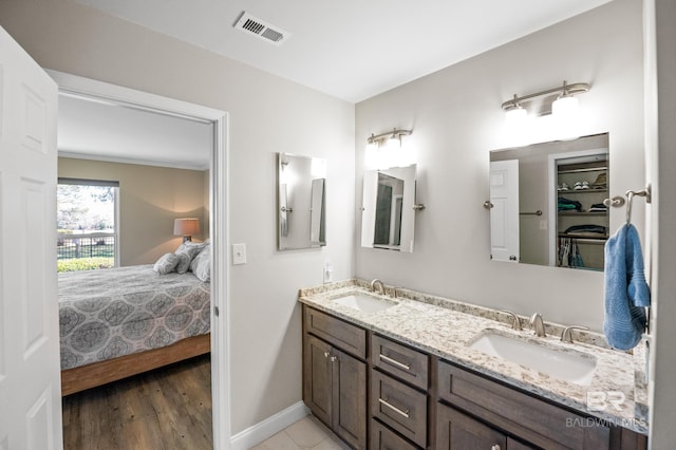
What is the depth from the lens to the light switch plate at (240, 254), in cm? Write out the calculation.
Edges: (239, 243), (239, 265)
True size across the line of sight ≈ 13.5 cm
Apparent size = 265 − 243 = 22 px
Focal length ≈ 310 px
Depth = focal length × true size / apparent size = 310 × 13.5 / 22 = 190.2 cm
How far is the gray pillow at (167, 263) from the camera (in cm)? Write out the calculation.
Edges: (154, 263), (177, 263)
True size across the line of sight ≈ 28.8 cm
Apparent size = 177 − 154 = 23 px
Depth = focal length × true size / apparent size = 310 × 28.8 / 23 = 388.2 cm
